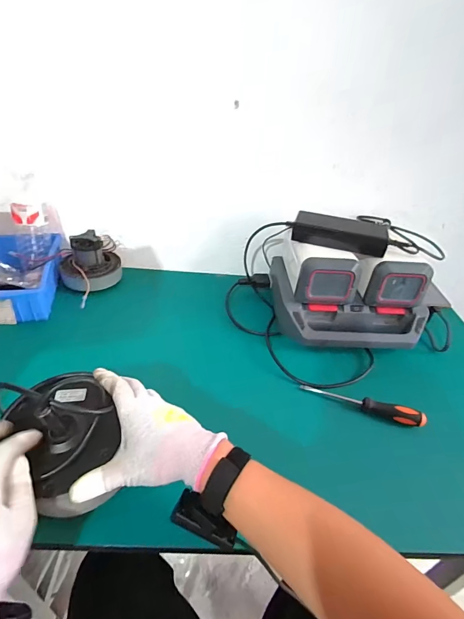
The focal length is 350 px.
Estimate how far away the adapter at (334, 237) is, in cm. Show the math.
Endpoints: (292, 225), (388, 242)
Real span ~ 18.7 cm
Apparent span = sqrt((388 - 292)**2 + (242 - 225)**2) = 97 px
Depth = focal length * real span / apparent span = 350 * 18.7 / 97 = 67.5 cm
